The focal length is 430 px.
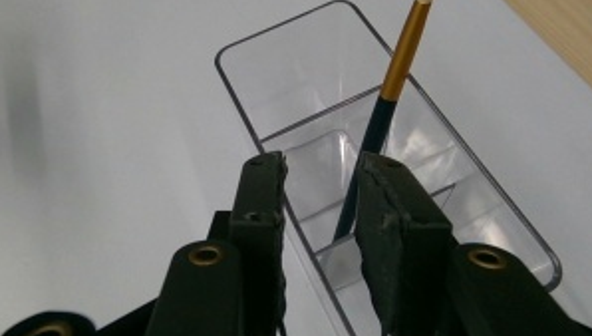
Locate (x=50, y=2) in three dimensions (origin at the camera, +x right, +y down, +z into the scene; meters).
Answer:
(-0.199, -0.134, 0.335)

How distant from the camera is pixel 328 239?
0.232 meters

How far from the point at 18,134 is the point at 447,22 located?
305 mm

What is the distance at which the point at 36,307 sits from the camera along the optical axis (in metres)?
0.231

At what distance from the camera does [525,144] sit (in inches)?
10.25

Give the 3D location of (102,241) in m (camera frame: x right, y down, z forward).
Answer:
(-0.112, 0.042, 0.245)

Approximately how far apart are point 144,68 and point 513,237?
0.256 metres

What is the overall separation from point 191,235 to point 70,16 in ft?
0.703

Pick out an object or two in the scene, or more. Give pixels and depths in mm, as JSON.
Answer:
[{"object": "box", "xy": [310, 82], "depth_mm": 204}]

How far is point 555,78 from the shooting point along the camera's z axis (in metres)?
0.281

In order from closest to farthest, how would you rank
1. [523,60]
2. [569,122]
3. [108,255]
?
[108,255] → [569,122] → [523,60]

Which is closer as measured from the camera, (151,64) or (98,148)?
(98,148)

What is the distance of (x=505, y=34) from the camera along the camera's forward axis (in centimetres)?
29.7

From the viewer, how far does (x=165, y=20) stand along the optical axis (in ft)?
1.042

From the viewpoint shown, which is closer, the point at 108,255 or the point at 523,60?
the point at 108,255

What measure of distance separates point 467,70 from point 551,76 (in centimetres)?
5.2

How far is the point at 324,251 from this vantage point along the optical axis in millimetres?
150

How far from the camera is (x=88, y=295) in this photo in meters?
0.232
